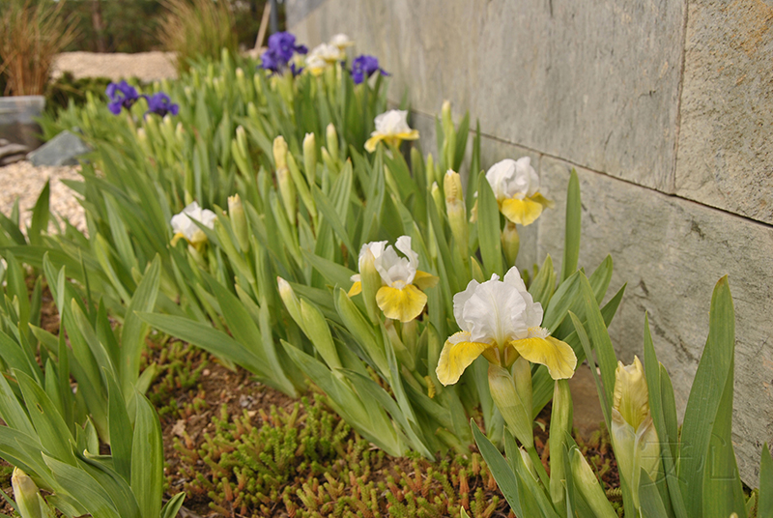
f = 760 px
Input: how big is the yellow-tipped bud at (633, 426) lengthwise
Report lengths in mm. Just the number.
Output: 77
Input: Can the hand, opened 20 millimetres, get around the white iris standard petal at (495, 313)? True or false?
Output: False.
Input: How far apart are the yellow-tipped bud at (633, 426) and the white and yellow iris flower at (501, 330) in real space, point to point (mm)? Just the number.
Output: 84
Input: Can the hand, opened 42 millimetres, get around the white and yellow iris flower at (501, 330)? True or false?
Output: False.
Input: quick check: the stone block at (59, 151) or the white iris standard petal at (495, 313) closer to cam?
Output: white iris standard petal
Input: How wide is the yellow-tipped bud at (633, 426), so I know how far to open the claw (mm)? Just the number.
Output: 23
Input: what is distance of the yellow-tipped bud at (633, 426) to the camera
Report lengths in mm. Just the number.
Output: 391
